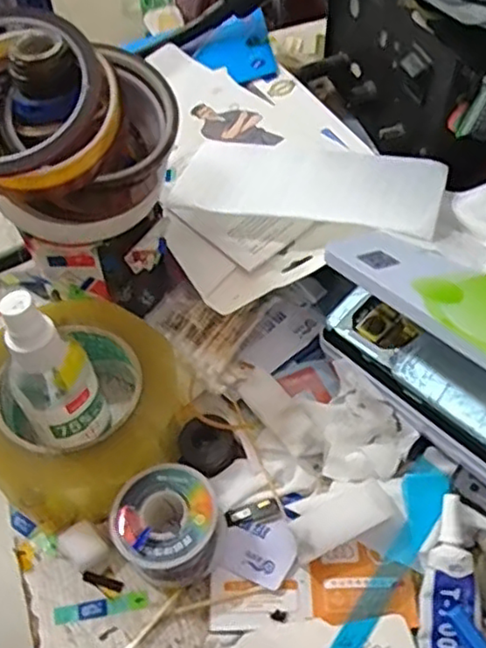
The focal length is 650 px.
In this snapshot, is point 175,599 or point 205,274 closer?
point 175,599

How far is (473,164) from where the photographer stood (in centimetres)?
44.2

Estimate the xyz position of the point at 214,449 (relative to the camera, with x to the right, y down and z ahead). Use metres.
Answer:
(-0.016, 0.071, 0.365)

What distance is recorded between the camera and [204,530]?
12.29 inches

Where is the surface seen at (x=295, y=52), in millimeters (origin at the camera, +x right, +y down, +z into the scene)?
(48, -253, 617)

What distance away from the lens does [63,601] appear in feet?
1.078

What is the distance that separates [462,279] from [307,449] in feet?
0.403

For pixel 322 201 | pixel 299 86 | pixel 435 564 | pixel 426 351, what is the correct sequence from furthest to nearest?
1. pixel 299 86
2. pixel 322 201
3. pixel 426 351
4. pixel 435 564

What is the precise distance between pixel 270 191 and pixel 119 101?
5.50 inches

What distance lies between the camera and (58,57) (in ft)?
1.031

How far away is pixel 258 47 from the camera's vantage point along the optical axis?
1.842ft

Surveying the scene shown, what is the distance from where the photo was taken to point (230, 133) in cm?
49.3

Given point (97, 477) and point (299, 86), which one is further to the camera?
point (299, 86)

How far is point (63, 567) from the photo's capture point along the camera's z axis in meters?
0.338

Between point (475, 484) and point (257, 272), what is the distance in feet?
0.571

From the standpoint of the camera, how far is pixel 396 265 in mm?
350

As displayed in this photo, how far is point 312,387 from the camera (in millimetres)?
391

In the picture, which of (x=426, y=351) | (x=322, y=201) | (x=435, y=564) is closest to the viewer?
(x=435, y=564)

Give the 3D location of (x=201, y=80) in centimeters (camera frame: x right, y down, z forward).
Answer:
(-3.5, -19.8, 53.6)

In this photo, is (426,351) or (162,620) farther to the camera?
(426,351)

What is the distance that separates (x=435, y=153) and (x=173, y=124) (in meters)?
0.201

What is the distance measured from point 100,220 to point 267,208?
0.123 metres

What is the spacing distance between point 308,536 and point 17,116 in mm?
257
